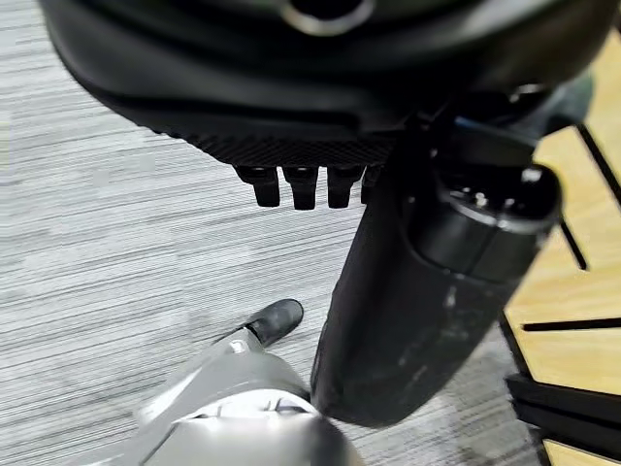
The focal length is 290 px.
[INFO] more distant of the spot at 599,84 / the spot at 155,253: The spot at 155,253.
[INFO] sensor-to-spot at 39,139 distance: 65.2 centimeters.
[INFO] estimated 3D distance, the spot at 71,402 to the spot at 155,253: 29.4 centimeters.
